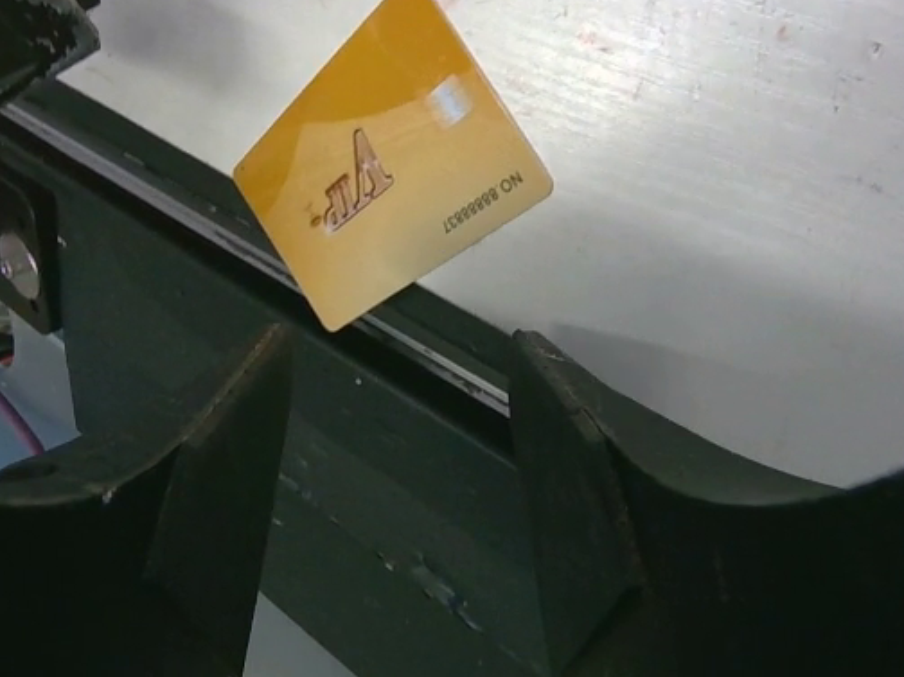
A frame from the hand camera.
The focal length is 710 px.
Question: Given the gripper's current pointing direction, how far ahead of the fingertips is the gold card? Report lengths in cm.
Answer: about 4cm

